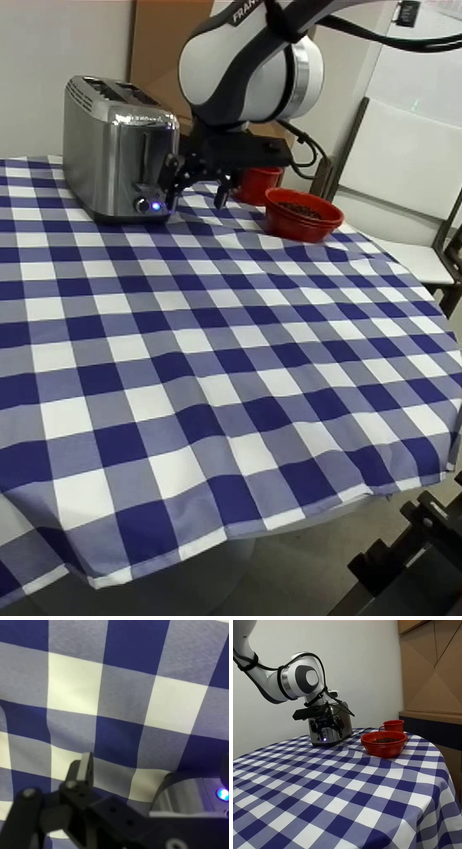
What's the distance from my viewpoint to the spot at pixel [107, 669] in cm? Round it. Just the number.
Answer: 18
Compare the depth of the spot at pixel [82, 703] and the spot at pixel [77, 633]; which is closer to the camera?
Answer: spot at pixel [77, 633]
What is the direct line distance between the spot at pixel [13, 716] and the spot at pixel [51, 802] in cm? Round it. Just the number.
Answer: 12
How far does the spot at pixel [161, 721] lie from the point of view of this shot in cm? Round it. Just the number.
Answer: 20
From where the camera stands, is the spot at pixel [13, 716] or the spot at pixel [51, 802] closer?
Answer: spot at pixel [51, 802]
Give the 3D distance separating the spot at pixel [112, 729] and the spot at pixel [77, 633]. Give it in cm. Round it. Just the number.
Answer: 8
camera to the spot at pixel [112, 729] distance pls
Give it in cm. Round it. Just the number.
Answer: 21
